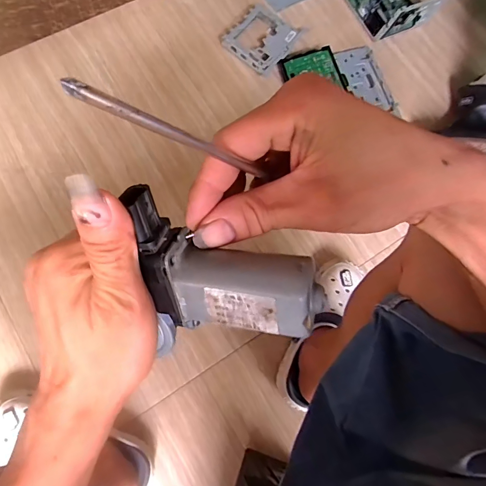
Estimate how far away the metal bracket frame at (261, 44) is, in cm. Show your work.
Opposite edges: (238, 21), (286, 56)
Real span ≈ 13.7 cm
Span in pixels = √((286 - 238)² + (56 - 21)²) = 59 px
Focal length ≈ 370 px
Depth = focal length × real span / span in pixels = 370 × 13.7 / 59 = 85.9 cm
